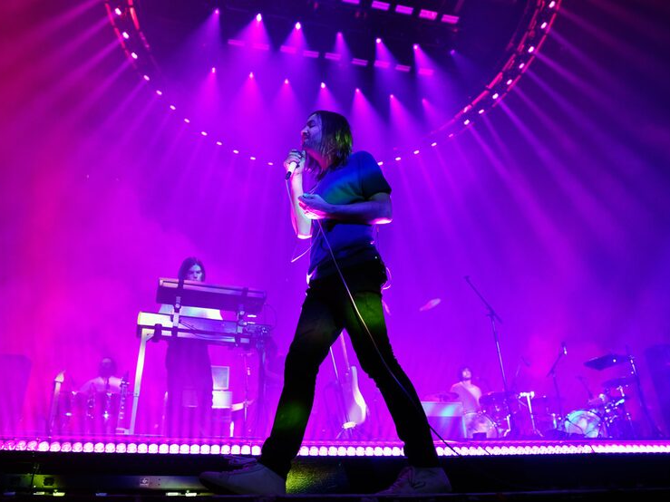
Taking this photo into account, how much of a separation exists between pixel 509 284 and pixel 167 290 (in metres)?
8.45

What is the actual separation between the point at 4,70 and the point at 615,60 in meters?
10.2

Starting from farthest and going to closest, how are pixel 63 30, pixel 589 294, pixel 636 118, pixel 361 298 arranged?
1. pixel 589 294
2. pixel 636 118
3. pixel 63 30
4. pixel 361 298

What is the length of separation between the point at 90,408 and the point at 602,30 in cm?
1019

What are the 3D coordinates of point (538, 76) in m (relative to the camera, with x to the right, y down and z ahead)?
(3.94, -3.38, 9.28)

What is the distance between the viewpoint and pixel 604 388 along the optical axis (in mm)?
8524

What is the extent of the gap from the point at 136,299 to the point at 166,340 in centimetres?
482

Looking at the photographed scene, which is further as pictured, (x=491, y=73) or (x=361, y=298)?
(x=491, y=73)

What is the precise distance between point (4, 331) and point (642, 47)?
12028 mm

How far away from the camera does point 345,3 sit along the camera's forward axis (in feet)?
26.7

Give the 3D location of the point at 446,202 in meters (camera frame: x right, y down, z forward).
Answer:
(2.70, -1.18, 11.56)

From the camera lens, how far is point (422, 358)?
1145cm

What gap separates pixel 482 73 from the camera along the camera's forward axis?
9.28 metres

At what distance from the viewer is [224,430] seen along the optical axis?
5842mm

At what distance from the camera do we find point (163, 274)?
10391 mm

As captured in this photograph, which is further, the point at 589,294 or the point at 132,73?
the point at 589,294

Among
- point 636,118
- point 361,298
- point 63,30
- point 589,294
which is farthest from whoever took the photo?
point 589,294

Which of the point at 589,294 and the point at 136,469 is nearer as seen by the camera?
the point at 136,469

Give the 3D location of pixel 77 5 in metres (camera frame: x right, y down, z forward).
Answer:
(-4.16, -3.96, 7.51)

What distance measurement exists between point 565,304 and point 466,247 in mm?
2523

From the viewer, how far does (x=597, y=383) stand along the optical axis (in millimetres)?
10613

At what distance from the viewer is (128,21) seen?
25.6ft

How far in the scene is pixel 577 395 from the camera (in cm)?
1069
